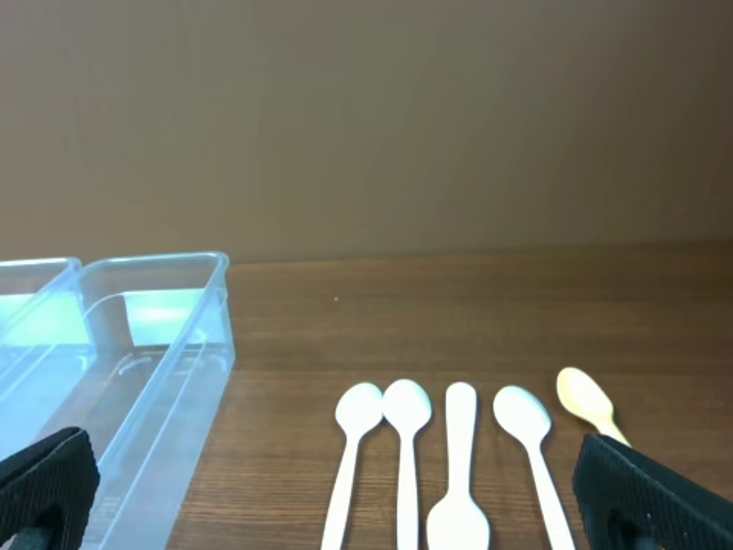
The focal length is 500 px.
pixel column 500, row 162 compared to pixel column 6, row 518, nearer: pixel column 6, row 518
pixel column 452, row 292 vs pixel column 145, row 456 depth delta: 0.269m
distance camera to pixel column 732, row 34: 0.523m
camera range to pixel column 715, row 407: 0.368m
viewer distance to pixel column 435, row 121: 0.565m
